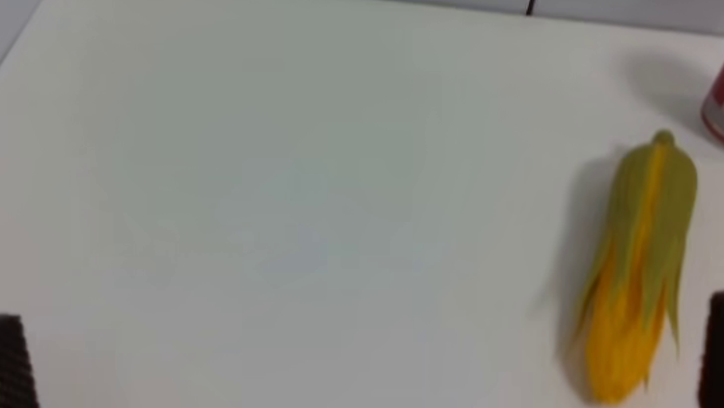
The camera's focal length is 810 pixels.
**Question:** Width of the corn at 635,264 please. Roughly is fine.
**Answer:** 5 centimeters

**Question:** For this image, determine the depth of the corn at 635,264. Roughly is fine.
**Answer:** 41 centimeters

